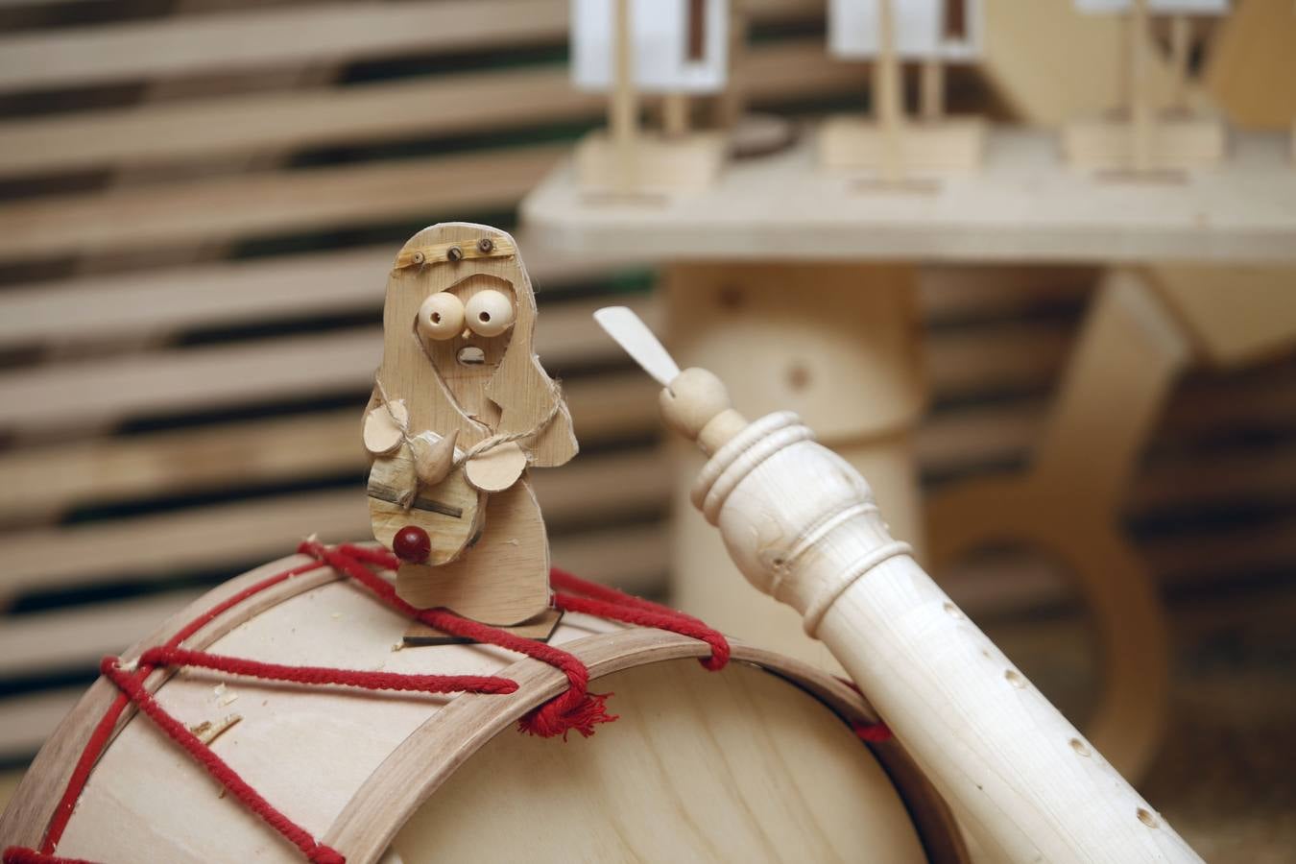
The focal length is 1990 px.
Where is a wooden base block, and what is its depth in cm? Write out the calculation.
Pixel: (913, 145)
Edges: (819, 144), (984, 147)
Size in pixels = sqrt((984 - 819)^2 + (147 - 144)^2) = 165 px
True size ≈ 8.1 cm
Distance = focal length * true size / size in pixels = 1990 * 8.1 / 165 = 97.7 cm
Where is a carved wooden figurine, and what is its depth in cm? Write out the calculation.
Pixel: (462, 429)
Edges: (454, 223), (477, 619)
Size in pixels = sqrt((477 - 454)^2 + (619 - 223)^2) = 397 px
True size ≈ 13.4 cm
Distance = focal length * true size / size in pixels = 1990 * 13.4 / 397 = 67.2 cm
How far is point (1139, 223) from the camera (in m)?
0.864
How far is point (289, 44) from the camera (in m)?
1.212
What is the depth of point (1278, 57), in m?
1.099
